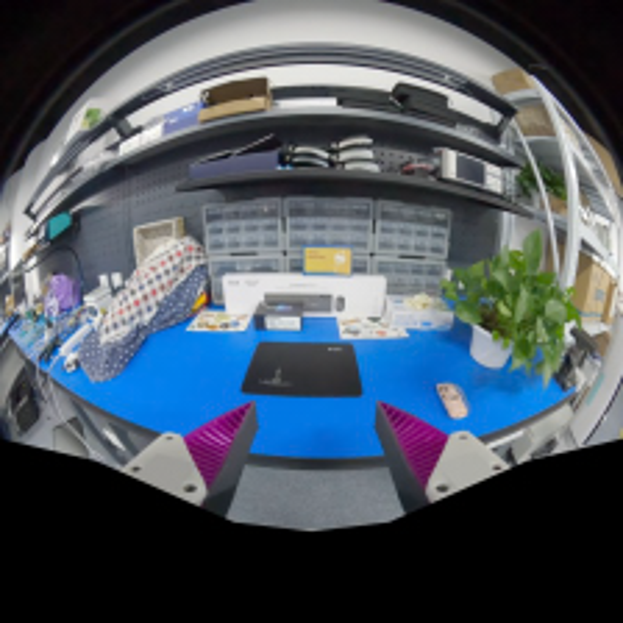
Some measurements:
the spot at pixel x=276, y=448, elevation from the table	0.0 centimeters.
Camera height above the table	36.9 centimeters.
